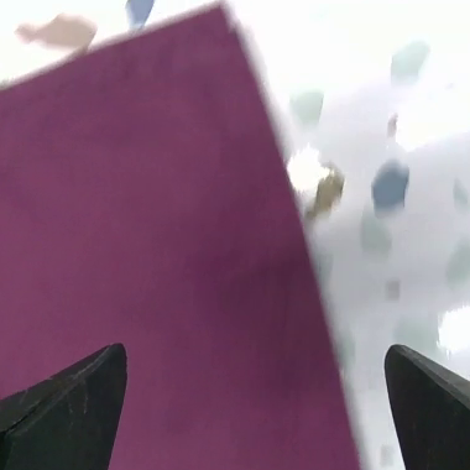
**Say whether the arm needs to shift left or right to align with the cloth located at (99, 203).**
left

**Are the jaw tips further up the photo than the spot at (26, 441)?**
Yes

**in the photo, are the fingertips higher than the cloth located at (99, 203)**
No

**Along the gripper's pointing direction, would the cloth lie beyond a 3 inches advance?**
No

